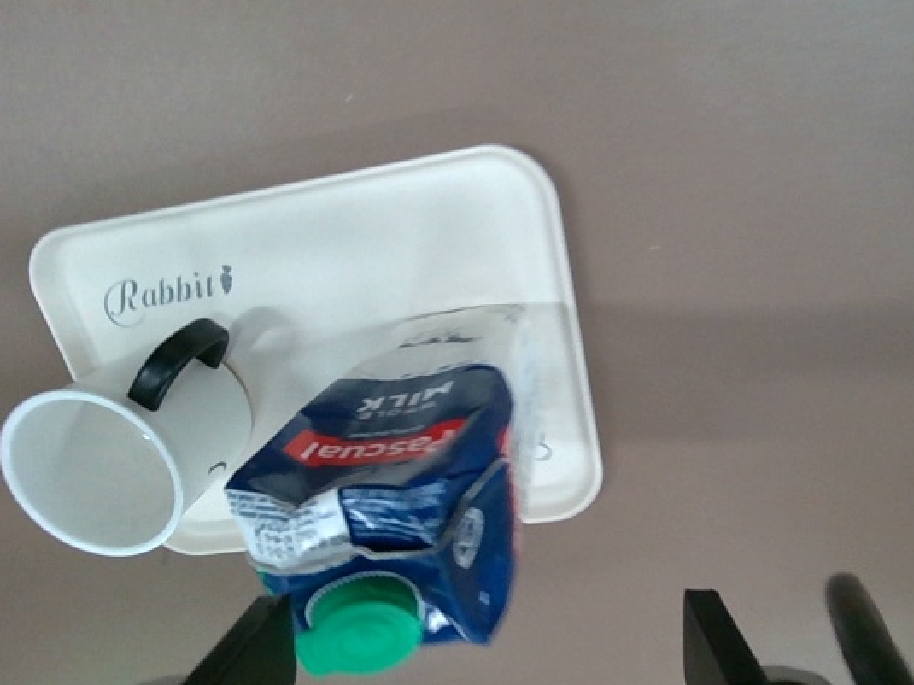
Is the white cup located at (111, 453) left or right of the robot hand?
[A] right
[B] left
[B]
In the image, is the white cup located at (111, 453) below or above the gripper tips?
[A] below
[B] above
[B]
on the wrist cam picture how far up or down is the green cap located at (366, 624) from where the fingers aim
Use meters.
down 0.002 m
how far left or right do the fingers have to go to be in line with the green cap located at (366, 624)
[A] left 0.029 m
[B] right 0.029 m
[A]
